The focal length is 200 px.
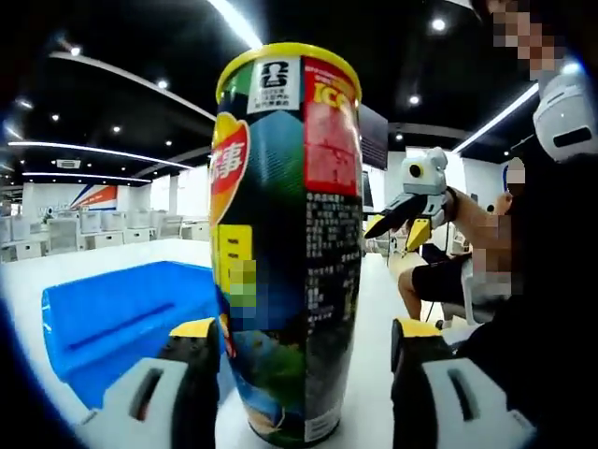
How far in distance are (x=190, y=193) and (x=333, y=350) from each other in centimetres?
602.2

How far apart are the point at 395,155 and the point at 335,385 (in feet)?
15.640

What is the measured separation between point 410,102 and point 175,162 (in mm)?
5854

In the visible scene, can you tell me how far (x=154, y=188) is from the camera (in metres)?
5.058

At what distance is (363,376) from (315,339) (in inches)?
5.42

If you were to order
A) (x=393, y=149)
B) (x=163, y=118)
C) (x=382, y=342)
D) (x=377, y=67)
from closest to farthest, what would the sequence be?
(x=382, y=342)
(x=377, y=67)
(x=163, y=118)
(x=393, y=149)

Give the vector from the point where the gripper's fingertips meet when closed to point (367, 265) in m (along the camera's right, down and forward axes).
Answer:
(0.186, 0.059, 0.431)

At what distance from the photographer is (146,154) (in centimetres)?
385.4

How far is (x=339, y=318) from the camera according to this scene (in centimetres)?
6.3

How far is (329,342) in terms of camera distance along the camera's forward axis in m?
0.062

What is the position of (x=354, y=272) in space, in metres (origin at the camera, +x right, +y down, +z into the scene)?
(0.017, 0.016, 0.067)

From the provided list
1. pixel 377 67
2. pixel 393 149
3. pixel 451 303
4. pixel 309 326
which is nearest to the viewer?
pixel 309 326

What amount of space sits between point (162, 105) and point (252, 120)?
3849mm

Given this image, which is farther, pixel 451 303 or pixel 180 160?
pixel 180 160

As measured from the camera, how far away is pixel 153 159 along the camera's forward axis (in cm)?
405.4

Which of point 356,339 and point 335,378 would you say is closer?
point 335,378

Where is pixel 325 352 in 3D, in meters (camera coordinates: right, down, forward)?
(0.007, 0.045, 0.062)

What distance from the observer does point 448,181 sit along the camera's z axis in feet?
11.529

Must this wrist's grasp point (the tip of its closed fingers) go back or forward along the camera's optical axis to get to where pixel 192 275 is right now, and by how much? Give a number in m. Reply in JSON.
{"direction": "forward", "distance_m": 0.108}

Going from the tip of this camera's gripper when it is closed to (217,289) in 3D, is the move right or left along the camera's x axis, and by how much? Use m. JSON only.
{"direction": "left", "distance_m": 0.029}

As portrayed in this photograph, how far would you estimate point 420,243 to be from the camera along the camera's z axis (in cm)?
22.6

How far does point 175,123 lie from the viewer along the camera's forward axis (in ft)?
9.493

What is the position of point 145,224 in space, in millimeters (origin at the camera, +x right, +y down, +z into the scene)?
(-2063, -39, 1921)

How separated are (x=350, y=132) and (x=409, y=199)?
0.289m

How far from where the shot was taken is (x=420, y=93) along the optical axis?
7.102 feet

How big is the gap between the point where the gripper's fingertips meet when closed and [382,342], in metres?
0.141
